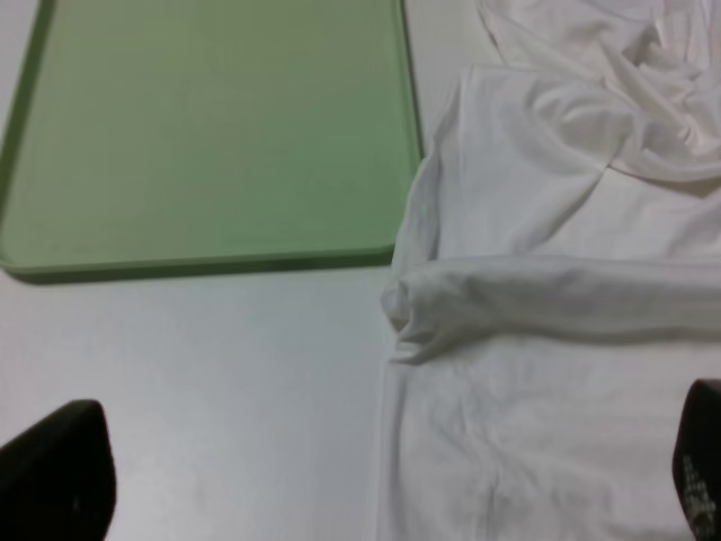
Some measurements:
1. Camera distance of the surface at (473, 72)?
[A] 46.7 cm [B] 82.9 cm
A
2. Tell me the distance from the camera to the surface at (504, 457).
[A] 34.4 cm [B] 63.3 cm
A
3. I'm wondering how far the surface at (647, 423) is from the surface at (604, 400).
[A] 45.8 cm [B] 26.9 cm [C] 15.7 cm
B
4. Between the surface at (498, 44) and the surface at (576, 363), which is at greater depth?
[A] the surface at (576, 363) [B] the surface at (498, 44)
B
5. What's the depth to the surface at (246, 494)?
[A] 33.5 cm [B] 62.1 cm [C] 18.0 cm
A
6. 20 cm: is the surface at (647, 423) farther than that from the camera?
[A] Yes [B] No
B
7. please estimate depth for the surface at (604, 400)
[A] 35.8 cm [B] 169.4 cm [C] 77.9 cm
A
